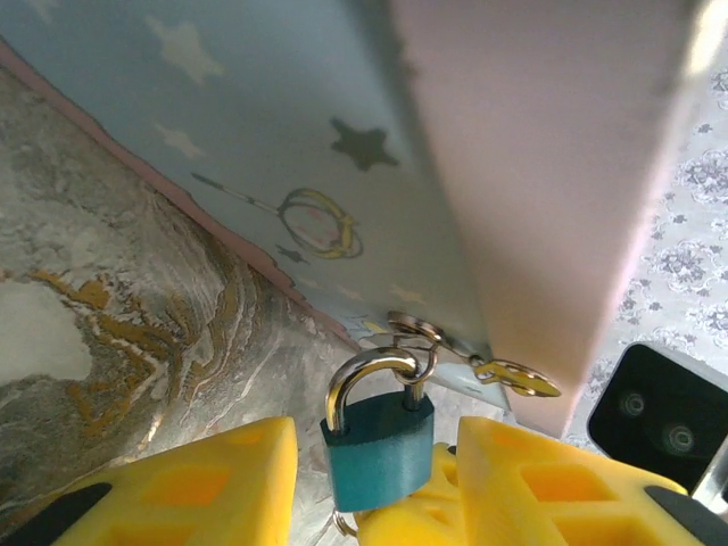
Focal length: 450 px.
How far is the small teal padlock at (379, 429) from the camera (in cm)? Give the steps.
Physical size ~ 2.6 cm
Opposite edges: (322, 429), (432, 429)
Size in the image = 432 - 322 = 110 px
Depth = focal length * physical size / size in the image = 450 * 2.6 / 110 = 10.6 cm
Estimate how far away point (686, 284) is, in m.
0.565
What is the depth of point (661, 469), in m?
0.143
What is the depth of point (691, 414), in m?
0.139
